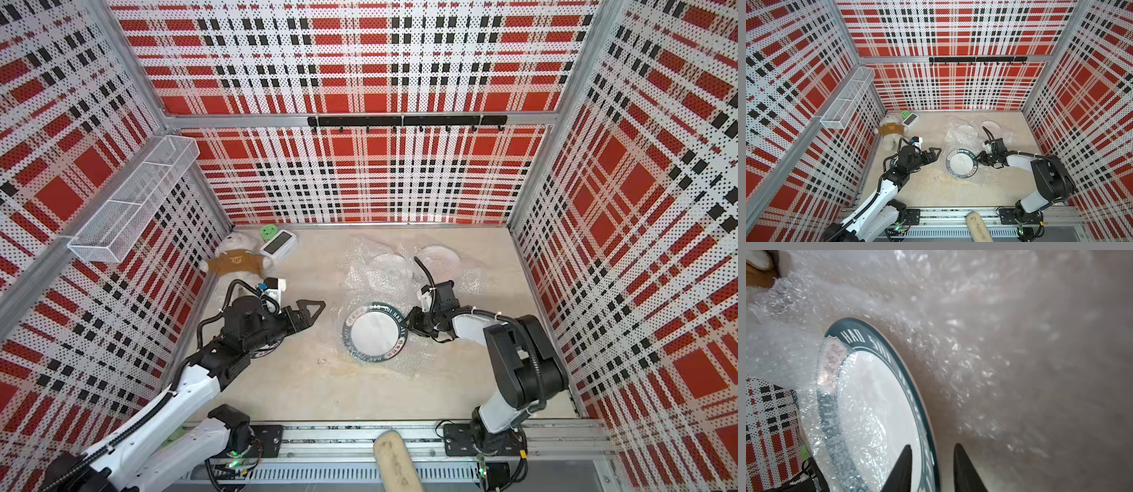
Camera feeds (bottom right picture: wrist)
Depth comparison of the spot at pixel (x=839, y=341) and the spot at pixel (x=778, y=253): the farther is the spot at pixel (x=778, y=253).
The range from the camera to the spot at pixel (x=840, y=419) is 199 millimeters.
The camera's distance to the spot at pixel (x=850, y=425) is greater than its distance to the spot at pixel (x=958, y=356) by 99 millimeters.
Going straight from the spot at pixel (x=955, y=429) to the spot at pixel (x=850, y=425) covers 151 millimeters.
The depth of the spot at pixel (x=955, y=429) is 104 millimeters.
